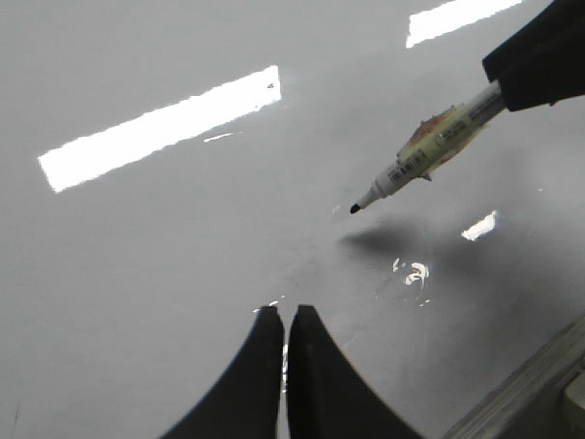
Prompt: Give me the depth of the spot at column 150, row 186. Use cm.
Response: 27.4 cm

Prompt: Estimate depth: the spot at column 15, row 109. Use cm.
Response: 26.5 cm

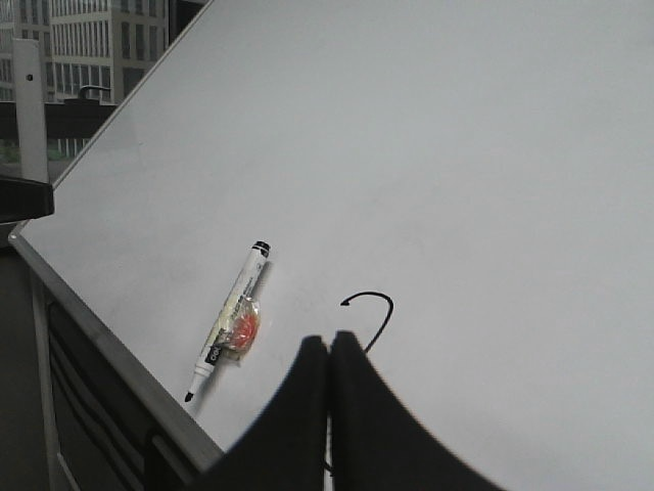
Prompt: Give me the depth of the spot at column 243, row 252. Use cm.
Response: 47.0 cm

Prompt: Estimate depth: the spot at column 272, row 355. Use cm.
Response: 38.6 cm

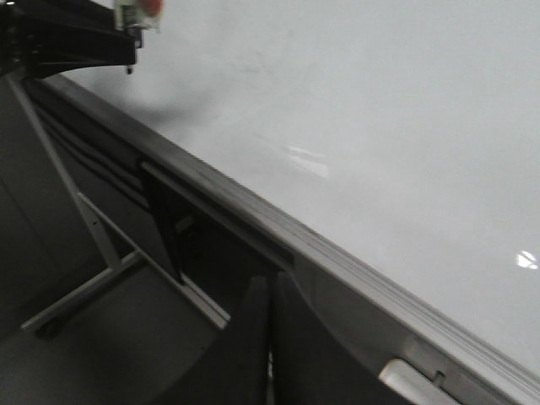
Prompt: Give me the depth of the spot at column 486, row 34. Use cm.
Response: 24.6 cm

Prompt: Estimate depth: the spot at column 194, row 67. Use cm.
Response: 38.4 cm

